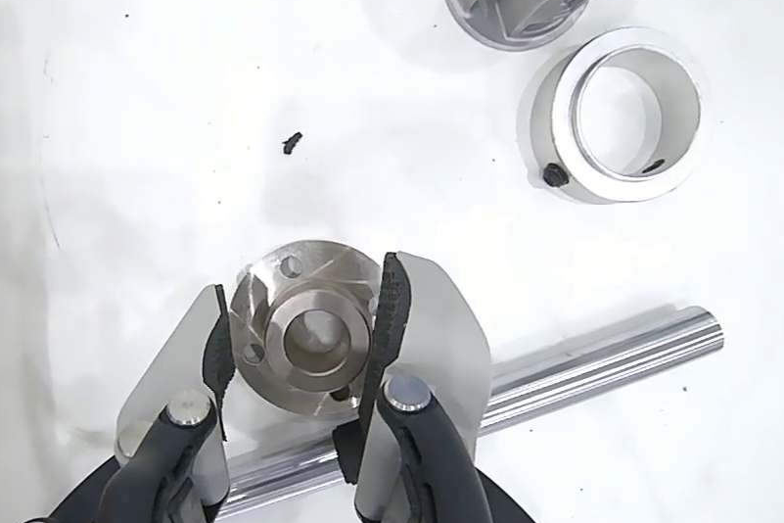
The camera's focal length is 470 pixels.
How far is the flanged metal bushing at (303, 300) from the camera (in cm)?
14.9
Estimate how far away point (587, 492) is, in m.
0.16
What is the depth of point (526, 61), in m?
0.14
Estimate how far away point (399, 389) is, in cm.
8.1
